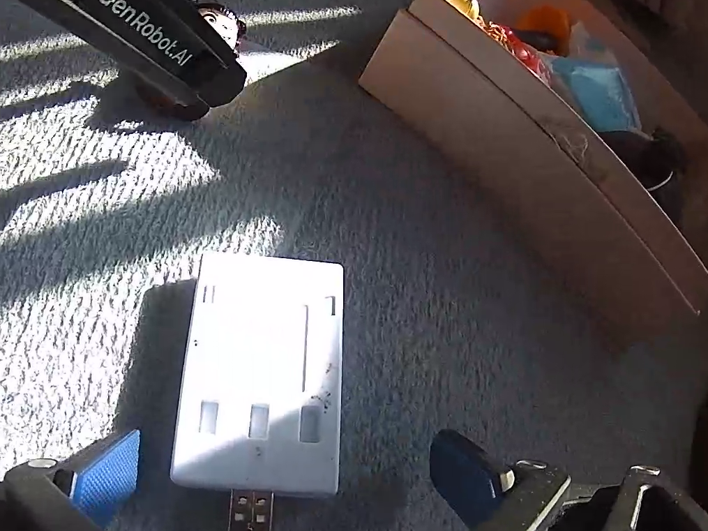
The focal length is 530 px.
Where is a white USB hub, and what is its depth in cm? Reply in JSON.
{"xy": [262, 374], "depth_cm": 13.2}
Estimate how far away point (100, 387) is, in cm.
15.5
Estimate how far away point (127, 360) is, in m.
0.162
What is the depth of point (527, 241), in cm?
23.5
